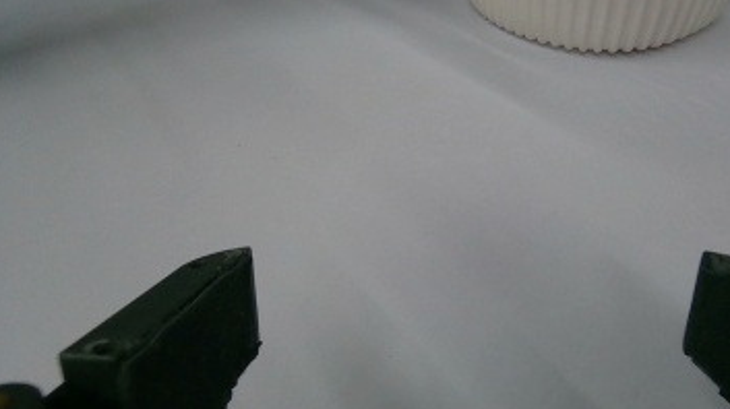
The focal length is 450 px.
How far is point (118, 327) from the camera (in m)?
0.06
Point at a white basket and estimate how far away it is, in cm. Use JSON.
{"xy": [600, 17], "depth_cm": 21.0}
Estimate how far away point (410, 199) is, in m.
0.18
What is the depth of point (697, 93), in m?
0.20
